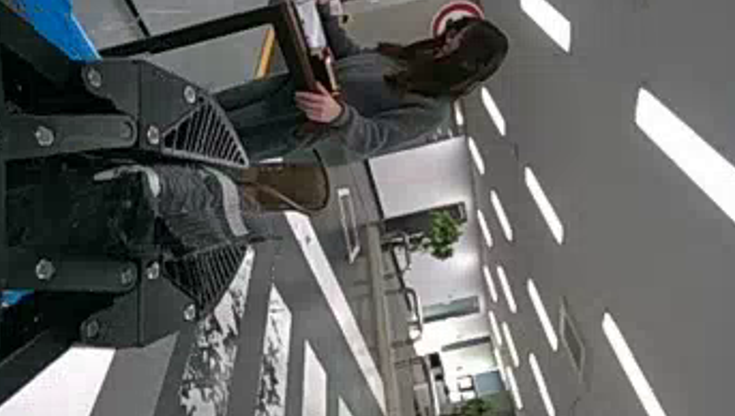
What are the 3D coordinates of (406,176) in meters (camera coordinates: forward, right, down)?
(9.422, 0.797, -0.634)

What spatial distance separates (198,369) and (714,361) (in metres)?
3.023

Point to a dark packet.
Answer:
[183,206]

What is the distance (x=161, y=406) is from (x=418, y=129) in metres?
1.476

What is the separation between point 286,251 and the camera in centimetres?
390.1

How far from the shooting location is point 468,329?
942.9cm

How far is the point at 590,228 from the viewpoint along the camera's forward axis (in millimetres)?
4549

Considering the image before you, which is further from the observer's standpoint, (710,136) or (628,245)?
(628,245)

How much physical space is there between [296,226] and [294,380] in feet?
4.971

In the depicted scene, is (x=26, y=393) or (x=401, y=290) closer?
(x=26, y=393)

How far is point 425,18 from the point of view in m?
5.670

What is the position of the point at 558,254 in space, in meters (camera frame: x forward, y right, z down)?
(5.785, 2.427, 0.585)

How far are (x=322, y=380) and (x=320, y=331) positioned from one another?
0.451 m

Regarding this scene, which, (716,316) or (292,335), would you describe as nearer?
(716,316)

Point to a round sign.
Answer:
(455, 13)

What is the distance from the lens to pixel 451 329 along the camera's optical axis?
9.458 m

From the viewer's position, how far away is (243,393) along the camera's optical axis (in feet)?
8.353

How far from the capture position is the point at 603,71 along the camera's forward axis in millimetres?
3593

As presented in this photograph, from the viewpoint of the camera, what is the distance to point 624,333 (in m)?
4.224
